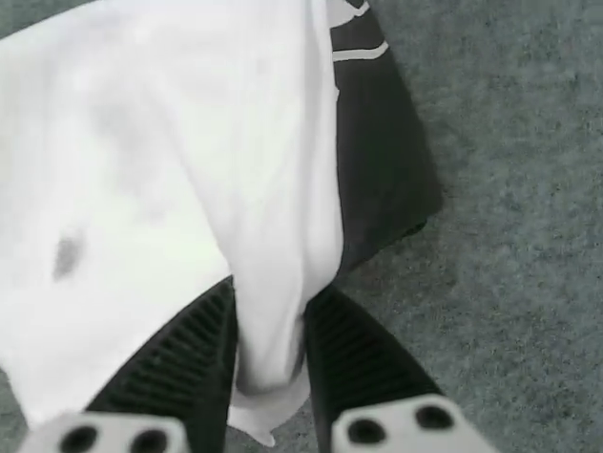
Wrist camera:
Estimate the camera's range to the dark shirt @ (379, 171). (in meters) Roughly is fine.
Approx. 0.20 m.
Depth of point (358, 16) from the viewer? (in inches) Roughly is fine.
Approx. 8 in.
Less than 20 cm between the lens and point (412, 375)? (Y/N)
Y.
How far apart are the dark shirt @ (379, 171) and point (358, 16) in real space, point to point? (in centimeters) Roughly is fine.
Approx. 7 cm.
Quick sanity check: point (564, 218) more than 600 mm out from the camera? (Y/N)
N.
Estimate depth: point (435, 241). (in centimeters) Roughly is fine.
Approx. 24 cm.
